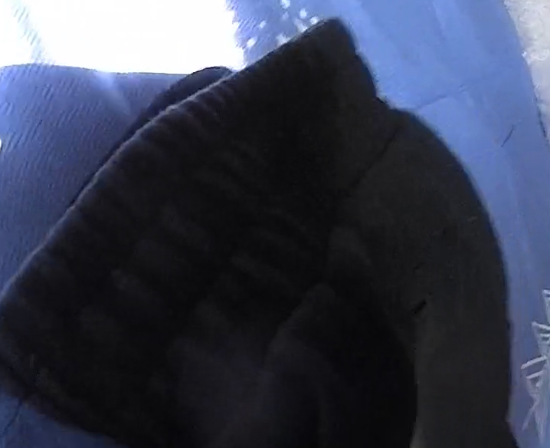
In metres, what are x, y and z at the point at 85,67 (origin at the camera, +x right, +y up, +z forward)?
(-0.055, 0.046, 0.155)

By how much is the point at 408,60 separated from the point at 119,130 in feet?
0.765

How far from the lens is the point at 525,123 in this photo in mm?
560

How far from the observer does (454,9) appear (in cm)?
45.2

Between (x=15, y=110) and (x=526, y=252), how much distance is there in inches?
17.04

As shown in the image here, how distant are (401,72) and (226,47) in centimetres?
15.5

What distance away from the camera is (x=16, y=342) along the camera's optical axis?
10.3 cm

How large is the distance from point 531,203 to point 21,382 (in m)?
0.499

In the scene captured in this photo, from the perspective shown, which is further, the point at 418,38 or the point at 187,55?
the point at 418,38

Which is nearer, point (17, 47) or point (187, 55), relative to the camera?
point (17, 47)

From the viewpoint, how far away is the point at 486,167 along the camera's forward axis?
16.38 inches

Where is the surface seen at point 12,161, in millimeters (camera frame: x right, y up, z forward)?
(-65, 17, 131)

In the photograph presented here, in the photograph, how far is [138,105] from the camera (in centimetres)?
16.8

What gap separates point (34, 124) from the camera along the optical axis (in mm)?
138

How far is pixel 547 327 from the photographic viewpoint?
1.540ft

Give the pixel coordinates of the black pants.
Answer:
[251,260]

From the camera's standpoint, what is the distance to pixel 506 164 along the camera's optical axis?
0.462m
